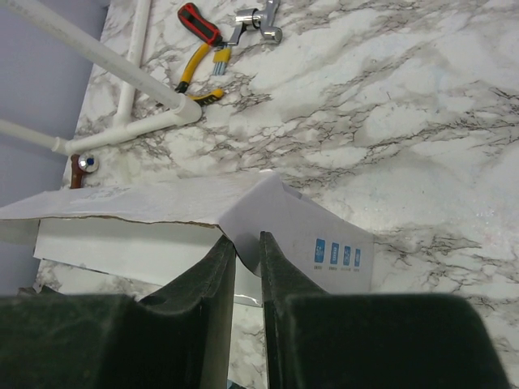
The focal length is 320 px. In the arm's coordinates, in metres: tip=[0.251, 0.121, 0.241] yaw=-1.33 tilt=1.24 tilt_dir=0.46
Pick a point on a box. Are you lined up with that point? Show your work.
Box: pixel (144, 234)
Where the gripper would land if lowered straight down: (300, 250)
Error right in the image ≈ -0.094 m
Error up in the image ≈ 0.014 m
Image right, in the arm's axes = (cos(yaw), sin(yaw)) = (cos(-1.33), sin(-1.33)) = (0.238, -0.971)
Image up, in the arm's axes = (-sin(yaw), cos(yaw)) = (0.971, 0.238)
Move = error right × image right + error up × image up = -0.094 × (0.238, -0.971) + 0.014 × (0.971, 0.238) = (-0.009, 0.095) m
Goal = tip + move = (0.251, 0.121) + (-0.009, 0.095) = (0.242, 0.216) m
Length of the move = √((-0.009)² + 0.095²) = 0.095 m
Lined up (within 0.02 m)? 0.095 ≥ 0.02, so no
